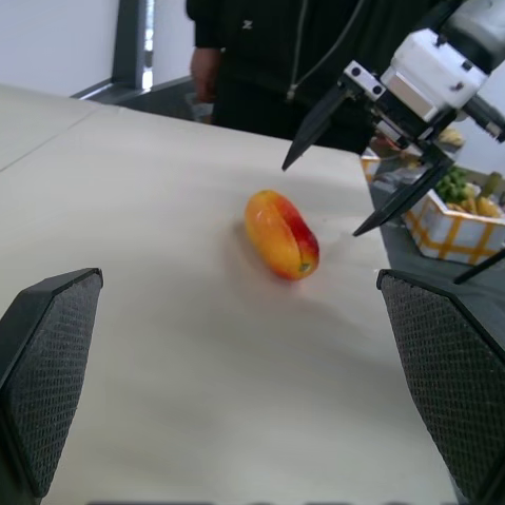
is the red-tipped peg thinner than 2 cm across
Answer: No red-tipped peg visible
